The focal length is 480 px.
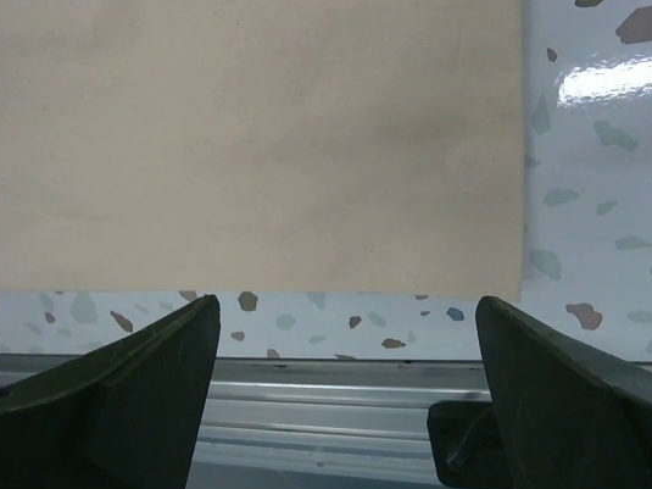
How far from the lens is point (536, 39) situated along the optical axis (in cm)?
17.1

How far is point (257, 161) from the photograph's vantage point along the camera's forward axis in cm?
22.9

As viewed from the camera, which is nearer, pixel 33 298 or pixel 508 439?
pixel 508 439

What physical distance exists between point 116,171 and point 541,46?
20.9 centimetres

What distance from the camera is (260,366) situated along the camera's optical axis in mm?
311

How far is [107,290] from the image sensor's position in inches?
12.23

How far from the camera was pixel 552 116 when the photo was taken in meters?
0.183

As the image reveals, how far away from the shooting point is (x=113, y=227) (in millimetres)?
278

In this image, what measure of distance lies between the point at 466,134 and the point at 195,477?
0.360 m

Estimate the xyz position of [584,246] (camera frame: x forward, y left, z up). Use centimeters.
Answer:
(20.6, -11.5, -0.1)

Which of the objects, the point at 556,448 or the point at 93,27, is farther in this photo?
the point at 93,27

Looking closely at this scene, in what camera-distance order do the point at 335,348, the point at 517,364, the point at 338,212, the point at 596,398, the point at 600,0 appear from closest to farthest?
1. the point at 596,398
2. the point at 517,364
3. the point at 600,0
4. the point at 338,212
5. the point at 335,348

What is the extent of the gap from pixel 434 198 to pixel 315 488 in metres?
0.258

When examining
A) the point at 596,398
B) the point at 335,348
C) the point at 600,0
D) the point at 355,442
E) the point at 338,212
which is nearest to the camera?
the point at 596,398

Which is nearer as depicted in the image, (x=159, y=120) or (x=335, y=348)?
(x=159, y=120)

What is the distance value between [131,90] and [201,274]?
0.342 feet

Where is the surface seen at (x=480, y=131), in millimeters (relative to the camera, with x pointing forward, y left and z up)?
(192, -63, 46)

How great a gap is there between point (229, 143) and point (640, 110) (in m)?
0.172

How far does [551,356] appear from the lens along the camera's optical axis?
0.304 ft

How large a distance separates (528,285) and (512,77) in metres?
0.098

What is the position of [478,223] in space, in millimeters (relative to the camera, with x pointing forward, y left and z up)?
(212, -68, 9)

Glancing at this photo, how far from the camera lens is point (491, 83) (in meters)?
0.182

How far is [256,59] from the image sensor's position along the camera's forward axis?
20.3cm
